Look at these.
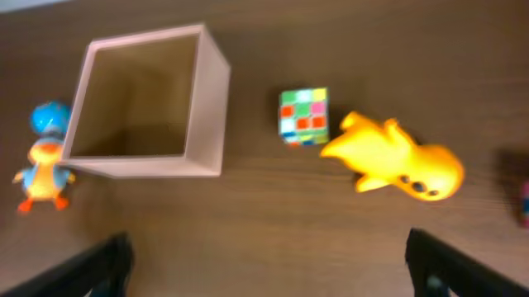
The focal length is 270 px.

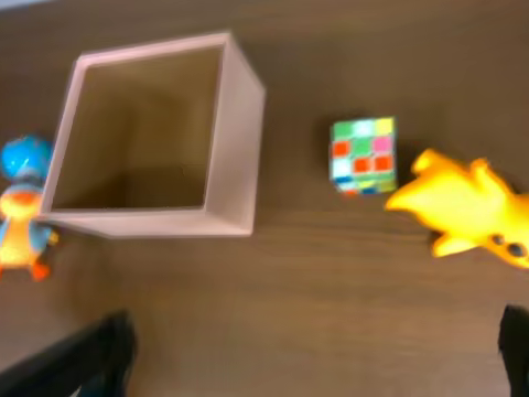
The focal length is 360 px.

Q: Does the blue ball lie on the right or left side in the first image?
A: left
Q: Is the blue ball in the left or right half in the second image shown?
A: left
